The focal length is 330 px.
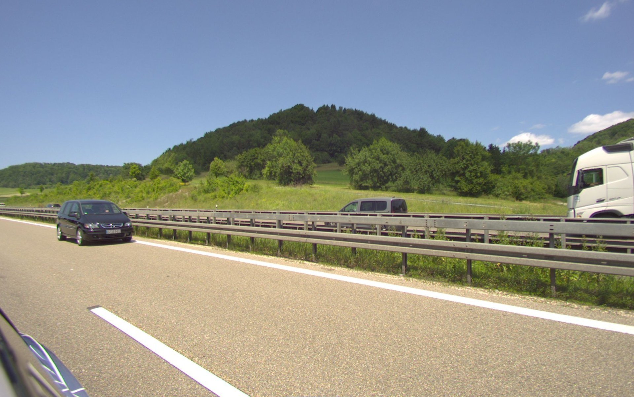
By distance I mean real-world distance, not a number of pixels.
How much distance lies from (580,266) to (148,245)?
11.8 meters

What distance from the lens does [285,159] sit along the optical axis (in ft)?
234

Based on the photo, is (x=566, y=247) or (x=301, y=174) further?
(x=301, y=174)

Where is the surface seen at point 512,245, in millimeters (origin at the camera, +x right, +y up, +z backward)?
(3352, -777, -5501)

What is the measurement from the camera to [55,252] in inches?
401

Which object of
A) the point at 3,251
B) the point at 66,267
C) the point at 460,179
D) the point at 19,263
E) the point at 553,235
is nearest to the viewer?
the point at 553,235

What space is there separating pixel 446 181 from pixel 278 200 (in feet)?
119

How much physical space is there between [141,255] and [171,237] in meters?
5.38

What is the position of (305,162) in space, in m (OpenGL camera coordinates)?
(-1.42, 7.05, -69.20)

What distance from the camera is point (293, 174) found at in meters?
68.6

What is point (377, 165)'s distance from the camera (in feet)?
205

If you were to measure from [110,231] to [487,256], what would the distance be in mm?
12729

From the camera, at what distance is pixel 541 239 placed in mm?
6475

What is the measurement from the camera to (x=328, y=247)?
8.86 metres

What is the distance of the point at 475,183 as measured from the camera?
187 ft

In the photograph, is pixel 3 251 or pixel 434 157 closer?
pixel 3 251

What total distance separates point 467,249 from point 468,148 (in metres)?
60.1

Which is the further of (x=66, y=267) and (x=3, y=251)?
(x=3, y=251)

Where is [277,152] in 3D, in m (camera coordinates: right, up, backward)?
(-7.75, 9.65, -73.01)

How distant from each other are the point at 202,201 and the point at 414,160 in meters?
39.8

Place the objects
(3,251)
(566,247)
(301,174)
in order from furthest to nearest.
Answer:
(301,174), (3,251), (566,247)

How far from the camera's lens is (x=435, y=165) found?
60577mm

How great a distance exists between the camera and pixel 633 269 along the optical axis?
4518mm
